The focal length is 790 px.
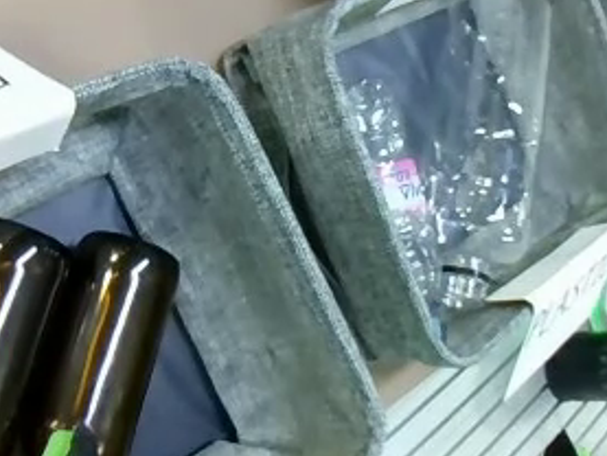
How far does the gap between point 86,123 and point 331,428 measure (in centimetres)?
20.2

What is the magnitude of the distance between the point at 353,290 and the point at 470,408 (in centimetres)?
34.0

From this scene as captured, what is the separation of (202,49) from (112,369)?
0.674 feet

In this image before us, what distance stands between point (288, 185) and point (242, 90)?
0.063 meters

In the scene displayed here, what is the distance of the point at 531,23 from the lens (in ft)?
1.954

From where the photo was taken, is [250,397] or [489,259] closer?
[250,397]

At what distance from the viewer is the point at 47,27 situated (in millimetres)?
404

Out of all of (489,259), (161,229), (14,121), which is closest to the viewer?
(14,121)

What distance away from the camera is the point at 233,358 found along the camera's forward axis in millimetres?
424

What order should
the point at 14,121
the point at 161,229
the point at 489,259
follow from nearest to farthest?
1. the point at 14,121
2. the point at 161,229
3. the point at 489,259

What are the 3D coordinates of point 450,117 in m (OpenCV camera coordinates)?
(0.108, -0.082, 0.571)

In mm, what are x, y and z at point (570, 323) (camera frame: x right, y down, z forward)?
(204, 70, 577)

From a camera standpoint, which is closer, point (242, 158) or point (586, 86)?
point (242, 158)

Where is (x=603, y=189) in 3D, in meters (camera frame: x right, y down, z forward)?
(0.241, -0.034, 0.604)

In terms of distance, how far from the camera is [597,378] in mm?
789

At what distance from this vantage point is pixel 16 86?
325 mm

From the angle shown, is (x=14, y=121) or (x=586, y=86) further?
(x=586, y=86)

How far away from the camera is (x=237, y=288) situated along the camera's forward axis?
16.10 inches

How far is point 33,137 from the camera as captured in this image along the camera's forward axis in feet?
1.047

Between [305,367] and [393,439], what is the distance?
0.308 metres

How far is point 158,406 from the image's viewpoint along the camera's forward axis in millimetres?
418

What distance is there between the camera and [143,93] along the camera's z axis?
14.06 inches

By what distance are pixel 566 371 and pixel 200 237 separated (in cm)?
54.1
